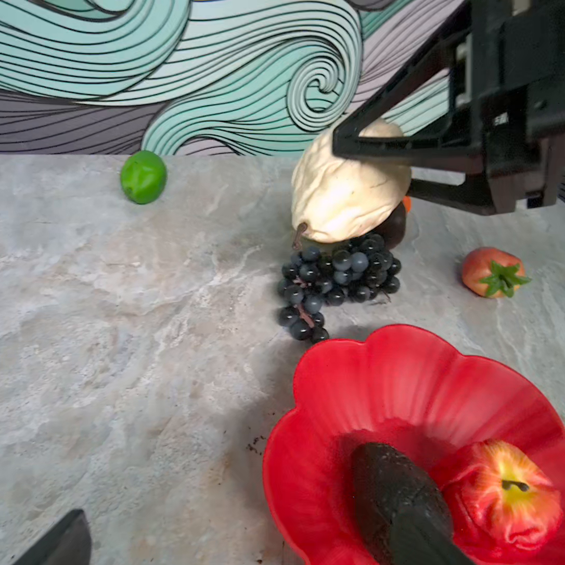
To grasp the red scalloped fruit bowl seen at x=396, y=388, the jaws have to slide right.
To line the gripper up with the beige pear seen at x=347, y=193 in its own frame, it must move 0.06 m up.
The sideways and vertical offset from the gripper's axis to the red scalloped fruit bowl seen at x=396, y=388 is 0.14 m to the right and 0.10 m down.
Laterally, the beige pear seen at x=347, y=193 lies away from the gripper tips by 0.06 m to the right.
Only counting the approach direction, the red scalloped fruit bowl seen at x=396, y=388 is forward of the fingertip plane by 0.19 m.
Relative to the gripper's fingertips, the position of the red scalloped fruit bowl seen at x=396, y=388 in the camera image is higher.
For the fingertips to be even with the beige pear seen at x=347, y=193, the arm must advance 0.15 m.
